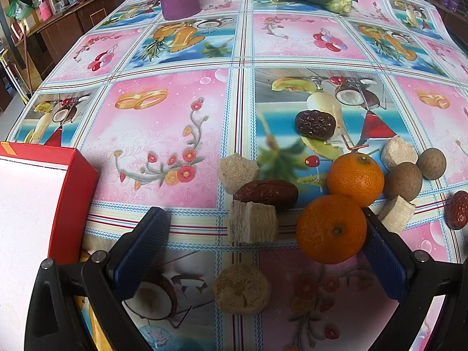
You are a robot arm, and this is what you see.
[request] If this photo were turned upside down, which would then appear lower in it: the darker date or the round tan biscuit?
[reply] the darker date
[request] For the slowest grab of the darker date, should the gripper parked at the right or left edge of the picture be used?
[reply] left
[request] If the round tan biscuit is ranked as more distant from the camera than the darker date, is that ranking correct or wrong?
[reply] wrong
[request] If the darker date were shoved straight away from the round tan biscuit, which way would it slide in the camera's view, right or left?
[reply] right
